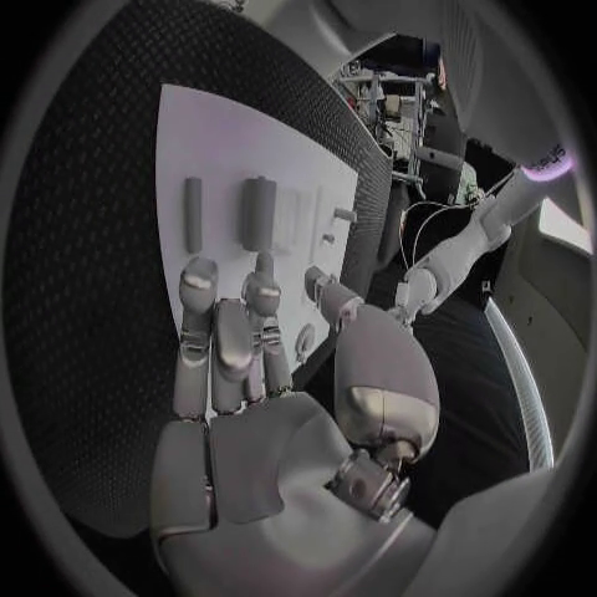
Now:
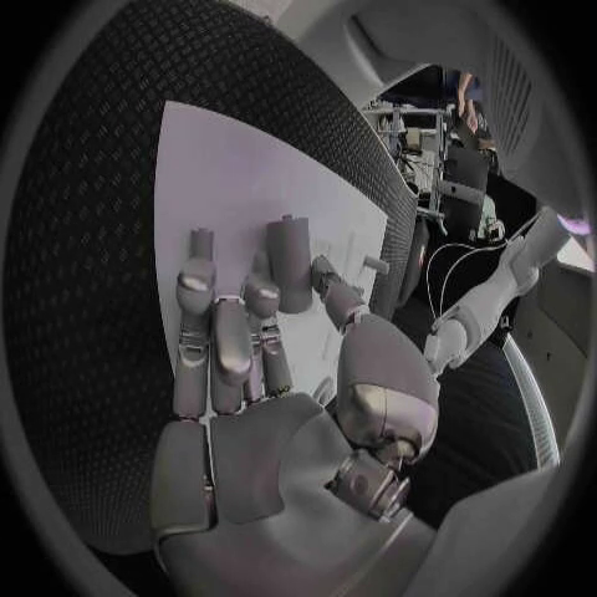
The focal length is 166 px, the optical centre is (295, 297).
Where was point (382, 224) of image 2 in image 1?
[353, 182]
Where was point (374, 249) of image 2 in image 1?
[345, 203]
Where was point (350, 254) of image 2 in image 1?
[319, 206]
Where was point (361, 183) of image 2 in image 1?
[333, 146]
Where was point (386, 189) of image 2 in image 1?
[358, 152]
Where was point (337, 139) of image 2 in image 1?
[308, 108]
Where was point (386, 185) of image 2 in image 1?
[357, 148]
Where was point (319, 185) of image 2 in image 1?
[292, 148]
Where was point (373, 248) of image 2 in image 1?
[344, 202]
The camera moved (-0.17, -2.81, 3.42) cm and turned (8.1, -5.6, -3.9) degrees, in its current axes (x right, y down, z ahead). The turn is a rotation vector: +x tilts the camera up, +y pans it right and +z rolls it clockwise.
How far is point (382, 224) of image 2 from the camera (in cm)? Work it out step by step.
In image 1: (353, 182)
Lens distortion: too large to triangulate
Depth by eye ≈ 30.8 cm
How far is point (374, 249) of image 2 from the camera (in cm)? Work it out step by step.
In image 1: (345, 203)
Lens distortion: too large to triangulate
Depth by eye ≈ 30.4 cm
